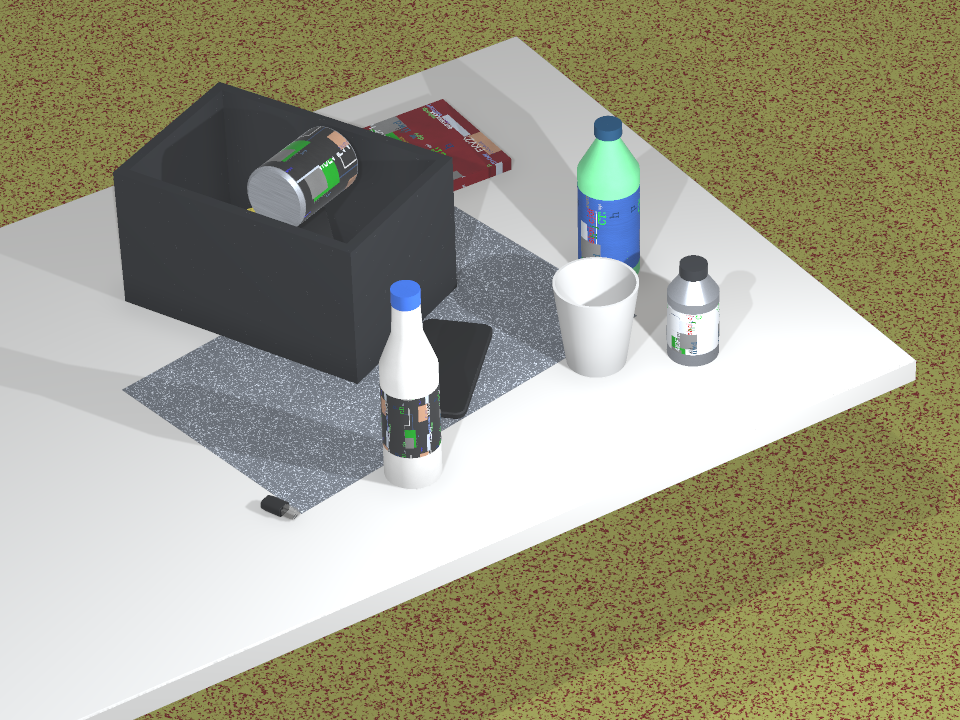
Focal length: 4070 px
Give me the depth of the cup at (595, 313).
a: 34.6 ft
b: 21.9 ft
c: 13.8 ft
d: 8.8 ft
c: 13.8 ft
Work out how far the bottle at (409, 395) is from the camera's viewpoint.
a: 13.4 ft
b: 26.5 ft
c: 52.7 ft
a: 13.4 ft
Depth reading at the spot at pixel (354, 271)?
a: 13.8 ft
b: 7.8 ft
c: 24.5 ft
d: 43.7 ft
a: 13.8 ft
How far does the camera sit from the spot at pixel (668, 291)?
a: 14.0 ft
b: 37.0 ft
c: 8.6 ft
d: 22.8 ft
a: 14.0 ft
